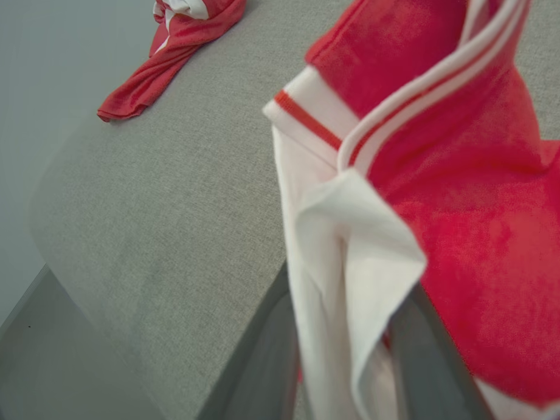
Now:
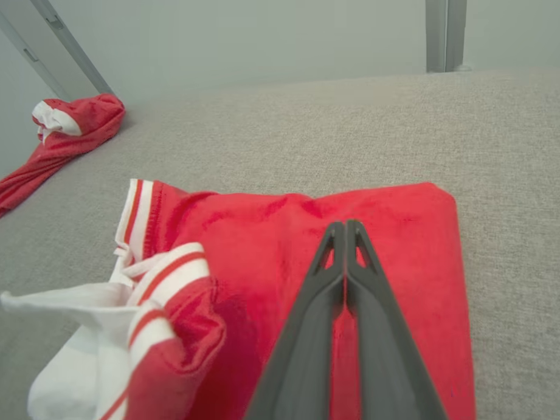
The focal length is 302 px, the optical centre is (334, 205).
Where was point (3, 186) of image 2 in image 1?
[137, 80]
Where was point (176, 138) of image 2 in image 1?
[323, 26]
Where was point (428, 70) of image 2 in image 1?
out of view
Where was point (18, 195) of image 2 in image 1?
[154, 90]
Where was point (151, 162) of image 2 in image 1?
[298, 59]
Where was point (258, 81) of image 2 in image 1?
out of view
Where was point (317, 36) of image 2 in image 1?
out of view
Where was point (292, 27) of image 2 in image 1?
out of view
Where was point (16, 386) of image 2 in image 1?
[200, 308]
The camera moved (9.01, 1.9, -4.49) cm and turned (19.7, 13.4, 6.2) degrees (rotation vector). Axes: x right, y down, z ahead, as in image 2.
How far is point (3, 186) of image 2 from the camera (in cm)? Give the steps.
Same point in image 1: (137, 80)
Lens distortion: too large to triangulate
Estimated depth ≈ 32.8 cm
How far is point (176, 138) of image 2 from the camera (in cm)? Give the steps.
Same point in image 1: (323, 26)
Lens distortion: small
With the camera's turn undone = (323, 26) rotated by (-19.7, -13.4, -6.2) degrees = (243, 148)
Parallax in x = 243 - 176 = 67 px
Pixels from centre = 243 - 334 = -91 px
Depth = (focal length × move right - pixels from centre × move ahead) / parallax = (302 × 9.01 - (-91) × (-4.49)) / 67 = (2721.02 - 408.59) / 67 = 2312.43 / 67 = 34.5 cm
